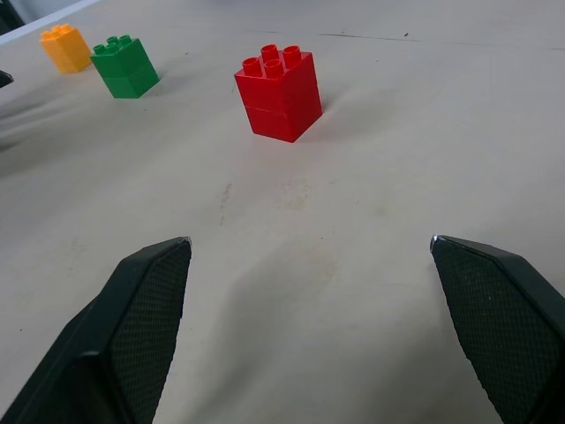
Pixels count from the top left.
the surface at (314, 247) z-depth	13.3 centimetres.
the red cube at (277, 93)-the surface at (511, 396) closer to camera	The surface at (511, 396).
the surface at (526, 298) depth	6.4 centimetres.
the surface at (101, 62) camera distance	27.0 centimetres.
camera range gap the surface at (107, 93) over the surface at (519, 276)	24.4 centimetres.
